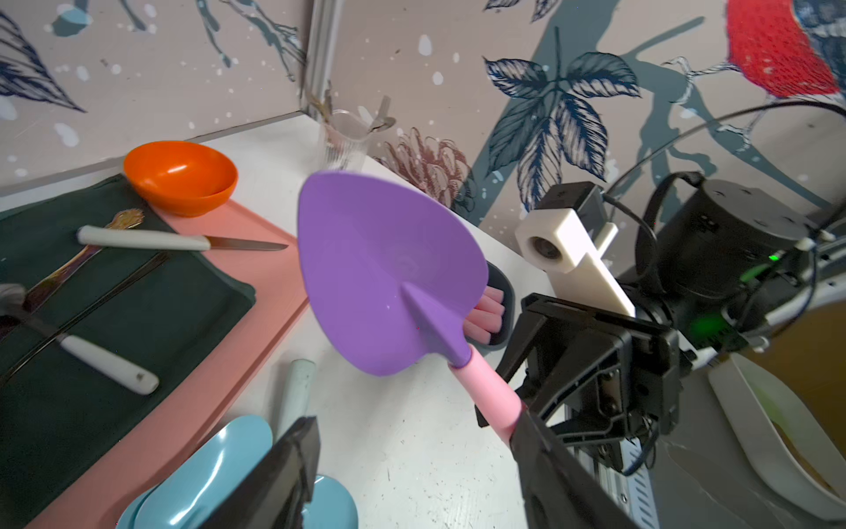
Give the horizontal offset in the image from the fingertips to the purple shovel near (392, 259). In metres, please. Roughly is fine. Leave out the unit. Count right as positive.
-0.01
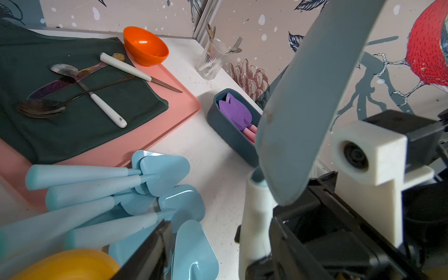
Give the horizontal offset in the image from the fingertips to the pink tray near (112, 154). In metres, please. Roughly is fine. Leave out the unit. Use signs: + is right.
-0.19
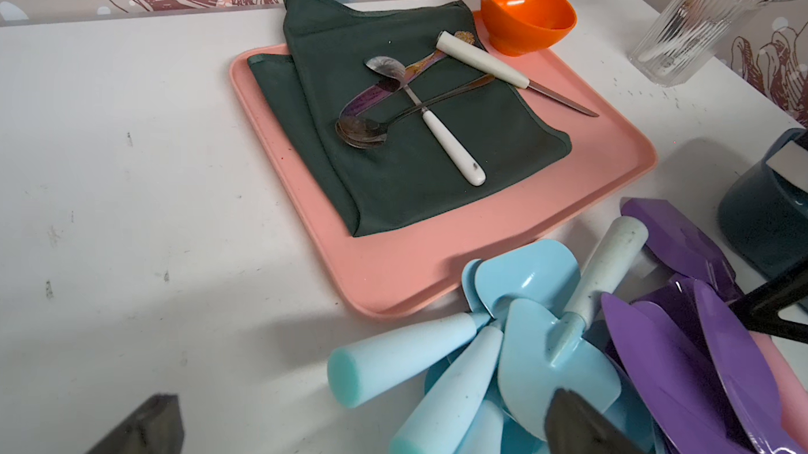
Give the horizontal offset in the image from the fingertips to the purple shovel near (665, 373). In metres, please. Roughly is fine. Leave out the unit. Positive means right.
+0.20
